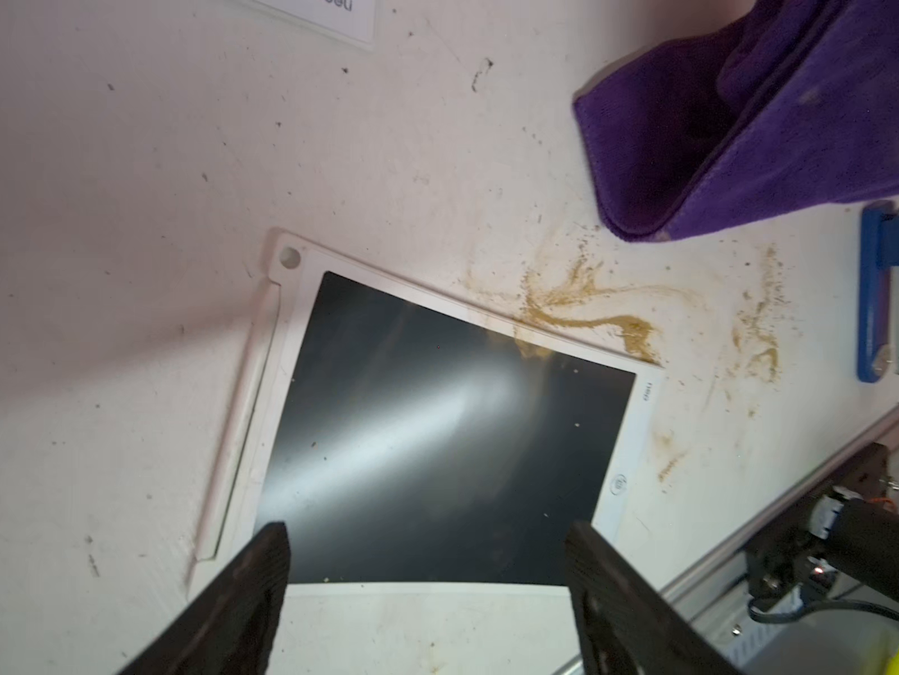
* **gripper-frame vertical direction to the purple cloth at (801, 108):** up
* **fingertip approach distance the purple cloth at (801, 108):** 14.0 centimeters
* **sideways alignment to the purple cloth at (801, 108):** right by 17.9 centimeters
